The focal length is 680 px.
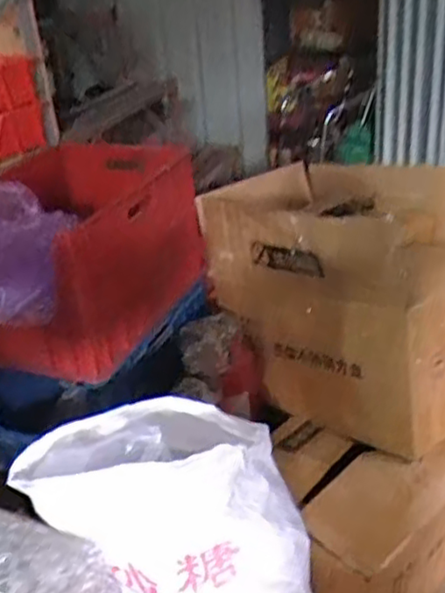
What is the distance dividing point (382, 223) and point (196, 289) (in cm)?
56.2

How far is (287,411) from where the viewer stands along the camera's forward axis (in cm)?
171.6

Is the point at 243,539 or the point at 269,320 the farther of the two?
the point at 269,320

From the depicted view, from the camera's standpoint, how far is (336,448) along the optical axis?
4.781ft

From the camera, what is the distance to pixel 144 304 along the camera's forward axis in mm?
1666

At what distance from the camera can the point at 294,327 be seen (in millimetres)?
1594

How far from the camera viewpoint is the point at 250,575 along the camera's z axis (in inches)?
44.40

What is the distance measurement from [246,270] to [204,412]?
1.655 ft

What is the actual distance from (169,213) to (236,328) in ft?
1.024

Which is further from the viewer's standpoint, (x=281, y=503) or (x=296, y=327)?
(x=296, y=327)

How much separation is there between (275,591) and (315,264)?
0.672 metres

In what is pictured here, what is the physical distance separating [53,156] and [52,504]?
86.9 cm

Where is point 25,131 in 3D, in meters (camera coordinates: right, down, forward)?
(-0.460, -0.385, 1.621)

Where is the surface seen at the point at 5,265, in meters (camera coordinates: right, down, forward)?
(-0.444, -0.062, 1.413)

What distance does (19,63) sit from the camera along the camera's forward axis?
5.137 ft

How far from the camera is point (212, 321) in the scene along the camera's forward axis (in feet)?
5.290

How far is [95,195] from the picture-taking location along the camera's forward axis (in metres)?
1.789

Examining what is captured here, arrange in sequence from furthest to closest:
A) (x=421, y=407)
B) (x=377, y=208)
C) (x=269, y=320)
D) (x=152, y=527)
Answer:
(x=377, y=208), (x=269, y=320), (x=421, y=407), (x=152, y=527)

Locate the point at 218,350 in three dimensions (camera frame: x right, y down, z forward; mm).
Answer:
(-9, 133, 1651)

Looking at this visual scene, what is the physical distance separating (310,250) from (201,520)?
627mm

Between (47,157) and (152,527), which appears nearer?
(152,527)

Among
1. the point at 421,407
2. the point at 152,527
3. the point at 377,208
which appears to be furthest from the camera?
the point at 377,208

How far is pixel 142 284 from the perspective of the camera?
1.629m
